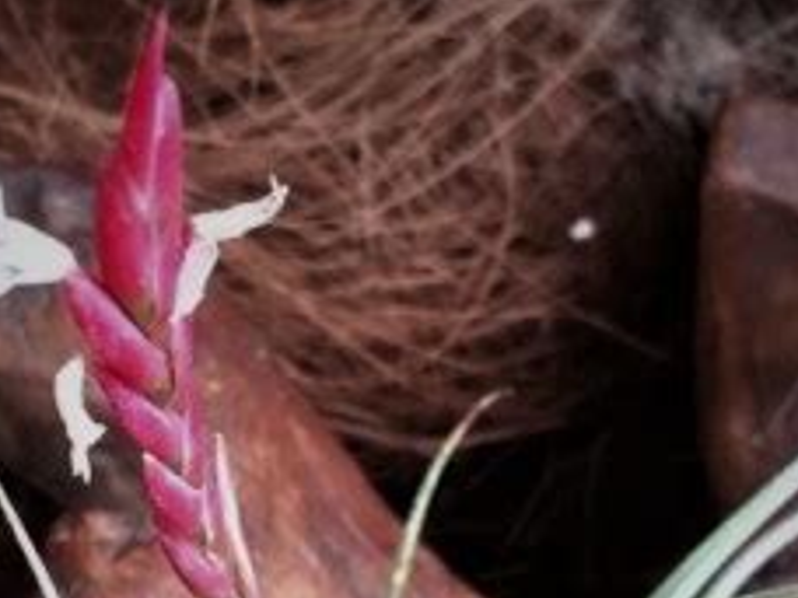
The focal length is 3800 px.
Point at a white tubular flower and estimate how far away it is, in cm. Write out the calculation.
Position in the image: (211, 243)
Opposite edges: (173, 319), (274, 180)
Apparent span = sqrt((274 - 173)^2 + (319 - 180)^2) = 172 px
True span: about 2.3 cm
Distance = focal length * true span / apparent span = 3800 * 2.3 / 172 = 50.8 cm
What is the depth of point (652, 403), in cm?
58.0
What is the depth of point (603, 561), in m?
0.567
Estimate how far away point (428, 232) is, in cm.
56.9
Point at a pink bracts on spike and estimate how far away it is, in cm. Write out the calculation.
Position in the image: (155, 330)
Opposite edges: (155, 22), (197, 596)
Apparent span = sqrt((197 - 155)^2 + (596 - 22)^2) = 576 px
True span: about 7.4 cm
Distance = focal length * true span / apparent span = 3800 * 7.4 / 576 = 48.8 cm
